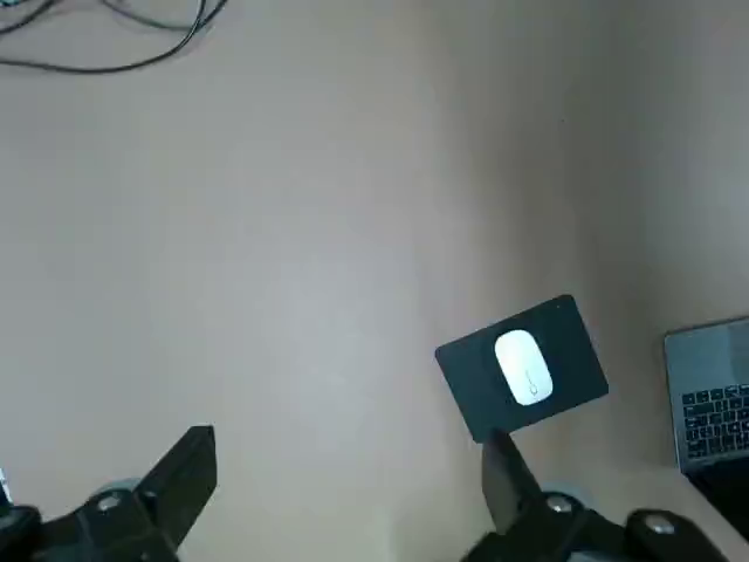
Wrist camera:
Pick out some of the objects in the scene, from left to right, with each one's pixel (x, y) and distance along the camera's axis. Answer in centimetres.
black mouse pad: [471, 369]; 65.2 cm
white computer mouse: [520, 358]; 62.3 cm
silver laptop: [708, 365]; 62.7 cm

